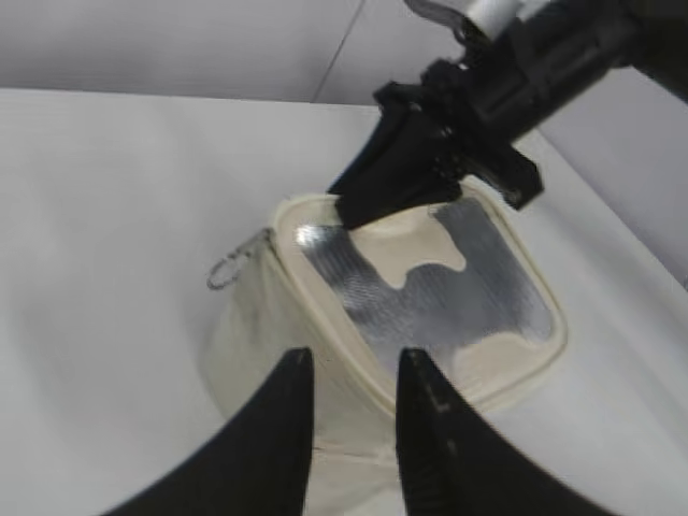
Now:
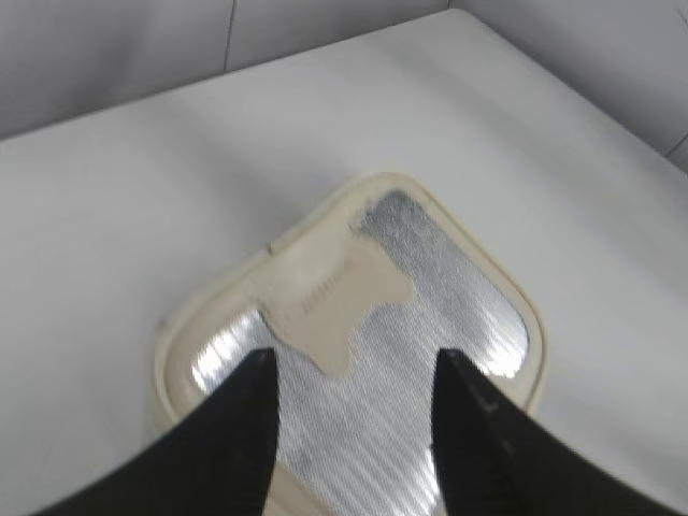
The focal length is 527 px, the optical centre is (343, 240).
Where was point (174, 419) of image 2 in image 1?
[279, 256]
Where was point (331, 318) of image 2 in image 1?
[399, 252]
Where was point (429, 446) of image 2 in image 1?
[452, 357]
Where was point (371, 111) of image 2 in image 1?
hidden
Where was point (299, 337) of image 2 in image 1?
[373, 253]
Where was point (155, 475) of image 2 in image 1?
on the gripper
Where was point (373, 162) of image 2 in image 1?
hidden
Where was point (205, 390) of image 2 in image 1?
[303, 251]
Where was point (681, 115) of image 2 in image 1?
out of view
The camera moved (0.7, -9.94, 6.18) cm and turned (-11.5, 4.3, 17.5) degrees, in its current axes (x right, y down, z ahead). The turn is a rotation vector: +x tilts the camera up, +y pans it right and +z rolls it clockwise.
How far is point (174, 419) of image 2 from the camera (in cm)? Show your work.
Match in image 1: (279, 256)
Lens distortion: small
Without the rotation = (279, 256) rotated by (11.5, -4.3, -17.5) degrees = (230, 176)
Parallax in y = 176 - 419 = -243 px
Pixels from centre = 176 - 240 = -64 px
Depth = (focal length * move down - pixels from centre * move ahead) / parallax = (527 * (-9.94) - (-64) * 6.18) / (-243) = (-5238.38 - (-395.52)) / (-243) = -4842.86 / (-243) = 19.9 cm
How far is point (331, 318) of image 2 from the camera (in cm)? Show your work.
Match in image 1: (399, 252)
Lens distortion: small
Without the rotation = (399, 252) rotated by (11.5, -4.3, -17.5) degrees = (345, 135)
Parallax in y = 135 - 318 = -183 px
Pixels from centre = 135 - 240 = -105 px
Depth = (focal length * move down - pixels from centre * move ahead) / parallax = (527 * (-9.94) - (-105) * 6.18) / (-183) = (-5238.38 - (-648.9)) / (-183) = -4589.48 / (-183) = 25.1 cm
